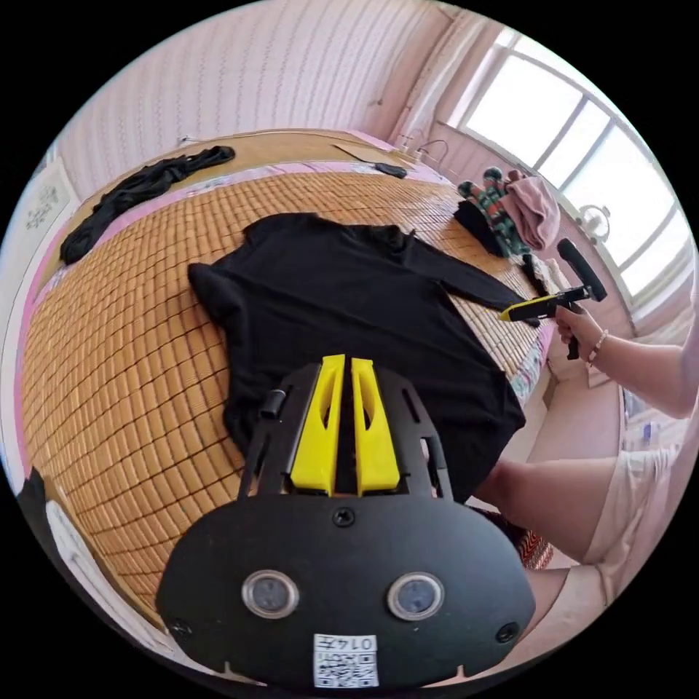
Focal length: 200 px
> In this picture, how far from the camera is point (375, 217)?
About 422 millimeters from the camera.
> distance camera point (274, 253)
Estimated at 293 millimeters.
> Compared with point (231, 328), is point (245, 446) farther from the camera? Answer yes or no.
No
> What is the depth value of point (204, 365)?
Estimated at 211 millimeters.
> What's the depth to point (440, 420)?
It's roughly 254 millimeters from the lens.
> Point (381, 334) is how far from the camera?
Looks like 284 millimeters.
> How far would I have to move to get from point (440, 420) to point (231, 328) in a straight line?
Roughly 295 millimeters.
